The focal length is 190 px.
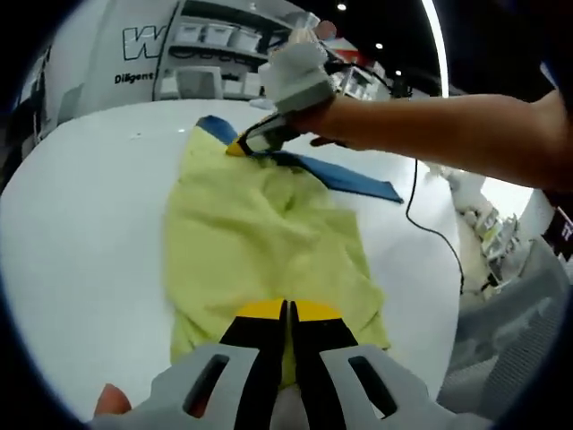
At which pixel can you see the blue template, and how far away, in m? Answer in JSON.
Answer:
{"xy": [350, 177], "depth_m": 0.352}

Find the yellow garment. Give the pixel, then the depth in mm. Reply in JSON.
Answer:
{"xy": [259, 242], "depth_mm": 144}

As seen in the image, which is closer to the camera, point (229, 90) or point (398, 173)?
point (398, 173)

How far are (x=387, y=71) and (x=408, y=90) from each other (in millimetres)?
4250

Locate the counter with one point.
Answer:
(81, 233)

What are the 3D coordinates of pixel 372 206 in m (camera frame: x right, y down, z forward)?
(0.131, -0.013, 0.289)

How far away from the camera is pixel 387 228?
0.25m

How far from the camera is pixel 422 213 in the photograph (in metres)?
0.35

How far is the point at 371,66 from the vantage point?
11.294ft

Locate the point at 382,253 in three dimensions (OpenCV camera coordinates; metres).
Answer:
(0.107, 0.045, 0.201)

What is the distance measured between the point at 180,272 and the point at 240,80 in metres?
2.58

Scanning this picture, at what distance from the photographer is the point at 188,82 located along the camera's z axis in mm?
872

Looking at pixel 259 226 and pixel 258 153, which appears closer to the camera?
pixel 259 226

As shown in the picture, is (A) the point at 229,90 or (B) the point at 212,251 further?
(A) the point at 229,90

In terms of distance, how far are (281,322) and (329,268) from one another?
0.07 meters

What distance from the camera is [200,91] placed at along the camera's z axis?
2.986ft

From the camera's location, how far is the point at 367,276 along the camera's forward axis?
0.500ft

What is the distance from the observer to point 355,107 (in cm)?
15.8

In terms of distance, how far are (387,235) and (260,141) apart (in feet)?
0.67

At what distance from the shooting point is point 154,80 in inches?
55.26
